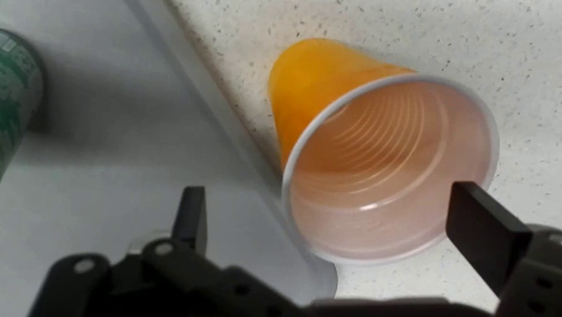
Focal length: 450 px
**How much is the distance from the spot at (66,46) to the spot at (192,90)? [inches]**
3.0 inches

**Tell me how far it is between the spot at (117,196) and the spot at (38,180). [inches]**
2.0 inches

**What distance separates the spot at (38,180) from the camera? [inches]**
11.0 inches

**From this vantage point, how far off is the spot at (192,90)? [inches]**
10.7 inches

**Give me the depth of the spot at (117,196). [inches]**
11.7 inches

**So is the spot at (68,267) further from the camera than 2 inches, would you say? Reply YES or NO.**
YES

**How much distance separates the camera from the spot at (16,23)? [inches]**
9.3 inches

